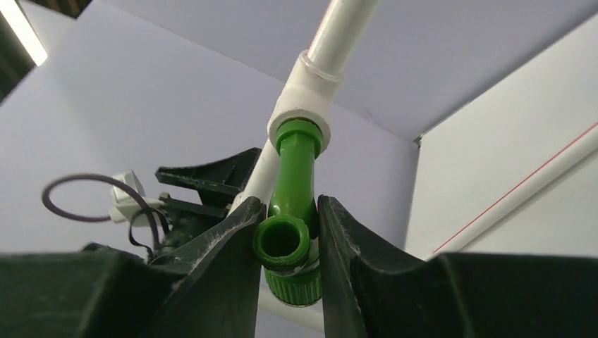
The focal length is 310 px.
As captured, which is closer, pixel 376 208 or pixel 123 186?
pixel 123 186

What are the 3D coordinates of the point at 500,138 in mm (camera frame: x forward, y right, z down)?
(549, 371, -53)

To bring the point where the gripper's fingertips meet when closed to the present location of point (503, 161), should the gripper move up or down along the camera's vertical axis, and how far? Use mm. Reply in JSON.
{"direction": "up", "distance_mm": 28}

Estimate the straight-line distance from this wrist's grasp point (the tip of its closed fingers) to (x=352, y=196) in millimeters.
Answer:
639

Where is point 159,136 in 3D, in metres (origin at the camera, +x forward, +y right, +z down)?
(0.677, -0.307, -0.068)

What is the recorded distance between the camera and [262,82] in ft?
2.678

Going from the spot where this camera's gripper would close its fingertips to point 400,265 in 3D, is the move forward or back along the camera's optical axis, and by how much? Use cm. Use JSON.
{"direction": "back", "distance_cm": 7.8}

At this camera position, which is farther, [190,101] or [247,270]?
[190,101]

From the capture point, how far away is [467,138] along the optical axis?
641 mm

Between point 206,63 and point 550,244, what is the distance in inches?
30.78

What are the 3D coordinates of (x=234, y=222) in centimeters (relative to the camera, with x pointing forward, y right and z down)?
(10.9, -2.2, 2.0)

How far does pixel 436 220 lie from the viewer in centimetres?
62.8

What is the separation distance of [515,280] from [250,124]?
748mm

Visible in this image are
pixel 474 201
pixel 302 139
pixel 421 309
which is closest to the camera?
pixel 421 309

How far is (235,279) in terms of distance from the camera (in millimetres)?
88

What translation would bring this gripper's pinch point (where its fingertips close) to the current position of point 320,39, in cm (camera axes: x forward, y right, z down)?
(2.9, 1.7, -9.3)

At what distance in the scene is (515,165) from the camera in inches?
19.36

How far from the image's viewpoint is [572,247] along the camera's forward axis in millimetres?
360

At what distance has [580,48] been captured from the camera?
46.7 centimetres

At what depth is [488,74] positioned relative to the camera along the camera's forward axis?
0.625 m

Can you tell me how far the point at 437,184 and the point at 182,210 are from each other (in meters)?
0.555

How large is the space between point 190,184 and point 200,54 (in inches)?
22.57

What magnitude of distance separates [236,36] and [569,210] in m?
0.718

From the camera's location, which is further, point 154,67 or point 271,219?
point 154,67

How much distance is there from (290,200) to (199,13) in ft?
2.385

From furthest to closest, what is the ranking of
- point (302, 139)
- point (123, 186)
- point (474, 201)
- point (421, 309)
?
point (474, 201)
point (123, 186)
point (302, 139)
point (421, 309)

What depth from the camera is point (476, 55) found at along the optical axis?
1.963ft
